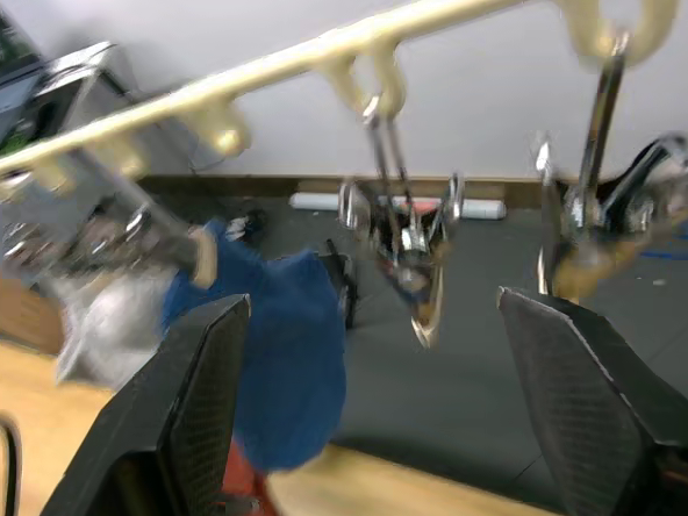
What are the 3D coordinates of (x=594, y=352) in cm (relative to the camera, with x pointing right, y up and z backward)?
(3.9, -1.5, -6.9)

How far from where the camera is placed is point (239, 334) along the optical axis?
97 millimetres

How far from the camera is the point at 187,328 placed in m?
0.080

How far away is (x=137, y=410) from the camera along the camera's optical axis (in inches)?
2.46

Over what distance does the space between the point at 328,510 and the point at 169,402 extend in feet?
0.962

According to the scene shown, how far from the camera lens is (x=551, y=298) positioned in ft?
0.303

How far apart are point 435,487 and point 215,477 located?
0.264m

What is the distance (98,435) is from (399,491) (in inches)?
11.27

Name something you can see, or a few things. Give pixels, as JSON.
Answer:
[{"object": "free clips", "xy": [413, 262]}]

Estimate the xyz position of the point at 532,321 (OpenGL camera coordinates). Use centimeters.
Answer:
(3.8, -1.3, -9.2)

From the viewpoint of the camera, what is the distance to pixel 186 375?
0.067m

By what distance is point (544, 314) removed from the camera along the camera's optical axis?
0.086 metres

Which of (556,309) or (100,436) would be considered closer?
(100,436)

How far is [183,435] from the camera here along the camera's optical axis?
2.45 inches

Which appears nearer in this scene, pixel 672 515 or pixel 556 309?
pixel 672 515

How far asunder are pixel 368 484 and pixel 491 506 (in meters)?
0.081

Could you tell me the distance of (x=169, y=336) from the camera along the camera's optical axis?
0.078m
